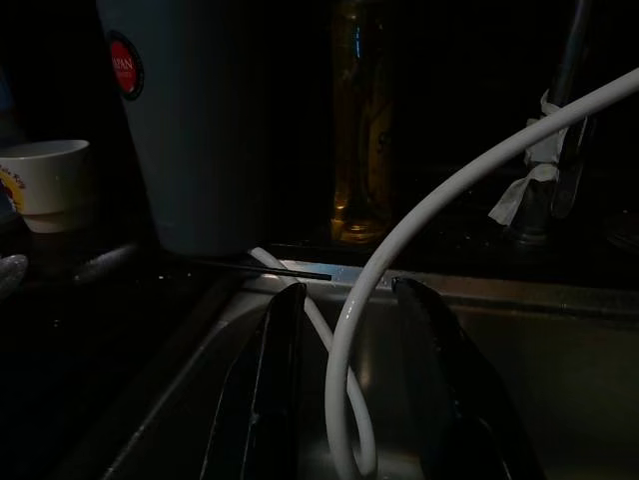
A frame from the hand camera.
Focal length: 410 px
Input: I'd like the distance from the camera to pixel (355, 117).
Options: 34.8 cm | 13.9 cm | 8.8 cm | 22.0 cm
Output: 34.8 cm
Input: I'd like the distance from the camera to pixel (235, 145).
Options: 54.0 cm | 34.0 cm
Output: 34.0 cm
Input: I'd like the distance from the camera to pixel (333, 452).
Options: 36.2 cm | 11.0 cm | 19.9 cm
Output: 11.0 cm
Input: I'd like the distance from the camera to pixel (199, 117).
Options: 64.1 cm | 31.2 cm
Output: 31.2 cm
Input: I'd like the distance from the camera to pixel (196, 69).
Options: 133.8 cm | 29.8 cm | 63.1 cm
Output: 29.8 cm
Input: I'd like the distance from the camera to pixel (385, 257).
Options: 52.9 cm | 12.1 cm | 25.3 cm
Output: 12.1 cm
